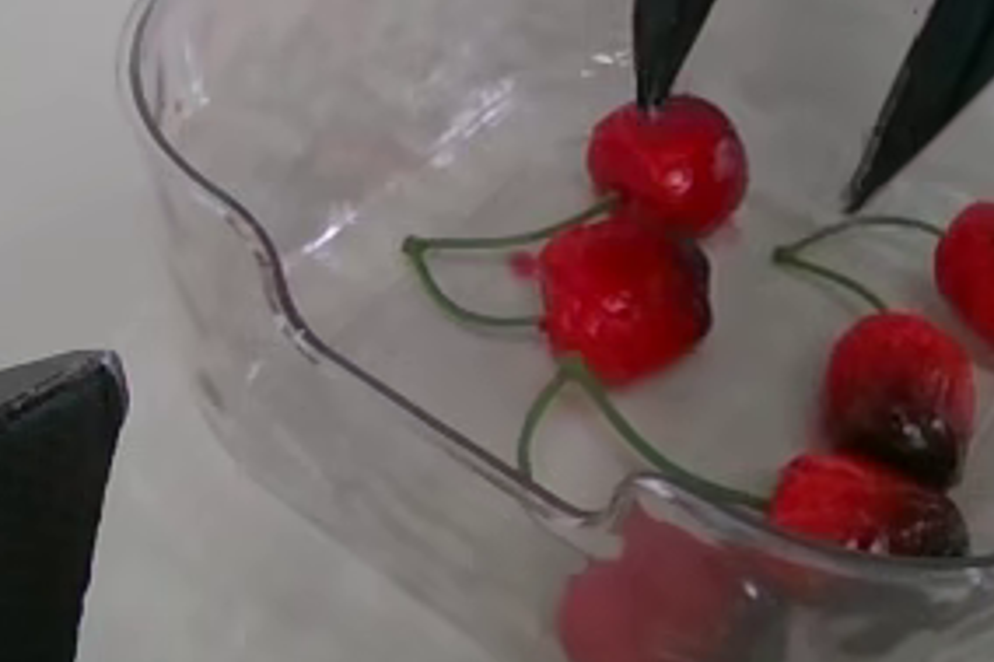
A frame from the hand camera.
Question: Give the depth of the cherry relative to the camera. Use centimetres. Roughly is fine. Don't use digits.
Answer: twenty-six centimetres

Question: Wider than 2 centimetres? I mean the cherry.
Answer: yes

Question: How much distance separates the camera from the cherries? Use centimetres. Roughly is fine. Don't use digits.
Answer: twenty-four centimetres

